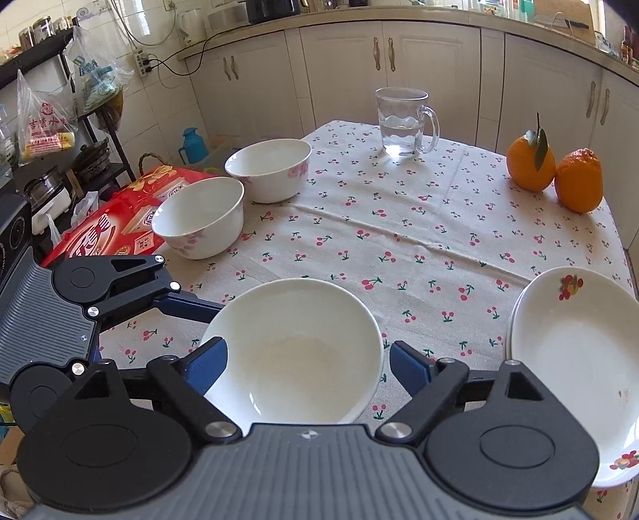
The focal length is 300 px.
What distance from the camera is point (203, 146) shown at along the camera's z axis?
58.43 inches

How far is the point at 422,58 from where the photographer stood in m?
0.809

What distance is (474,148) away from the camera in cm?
41.2

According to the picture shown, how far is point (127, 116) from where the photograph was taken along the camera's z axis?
122.3cm

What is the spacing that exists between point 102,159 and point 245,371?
1.415 meters

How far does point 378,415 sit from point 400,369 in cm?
8.3

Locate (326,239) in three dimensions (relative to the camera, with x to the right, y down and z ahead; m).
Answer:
(0.017, -0.037, 0.305)

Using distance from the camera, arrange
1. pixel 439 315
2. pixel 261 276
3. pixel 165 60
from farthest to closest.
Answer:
1. pixel 165 60
2. pixel 261 276
3. pixel 439 315

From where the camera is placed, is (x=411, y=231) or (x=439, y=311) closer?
(x=439, y=311)

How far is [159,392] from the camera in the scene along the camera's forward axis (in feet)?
0.240

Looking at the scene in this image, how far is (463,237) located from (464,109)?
91.2 centimetres

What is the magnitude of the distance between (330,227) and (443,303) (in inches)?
5.75

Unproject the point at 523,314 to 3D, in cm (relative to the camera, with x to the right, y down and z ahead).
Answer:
(15.1, 2.8, 16.9)

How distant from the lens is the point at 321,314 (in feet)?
0.545

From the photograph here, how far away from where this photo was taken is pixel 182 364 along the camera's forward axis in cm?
9.3

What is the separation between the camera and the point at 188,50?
1.217m

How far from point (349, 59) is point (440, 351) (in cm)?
119.3

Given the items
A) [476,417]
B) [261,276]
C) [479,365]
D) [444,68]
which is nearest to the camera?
[476,417]

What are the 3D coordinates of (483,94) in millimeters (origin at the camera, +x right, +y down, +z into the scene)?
(614, -640, 781)

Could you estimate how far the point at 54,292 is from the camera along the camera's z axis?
0.130 meters

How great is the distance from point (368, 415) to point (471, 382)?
11.7cm
